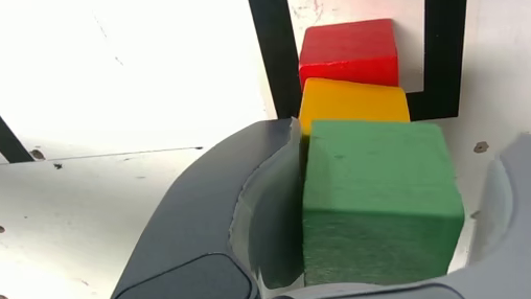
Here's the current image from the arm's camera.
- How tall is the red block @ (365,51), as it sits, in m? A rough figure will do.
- Its top is 0.04 meters up.
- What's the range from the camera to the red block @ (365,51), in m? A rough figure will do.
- Estimated at 0.17 meters.
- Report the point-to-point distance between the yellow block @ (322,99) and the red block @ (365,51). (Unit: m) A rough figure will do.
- ~0.03 meters
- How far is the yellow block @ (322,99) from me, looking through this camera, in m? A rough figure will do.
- Maybe 0.16 meters.
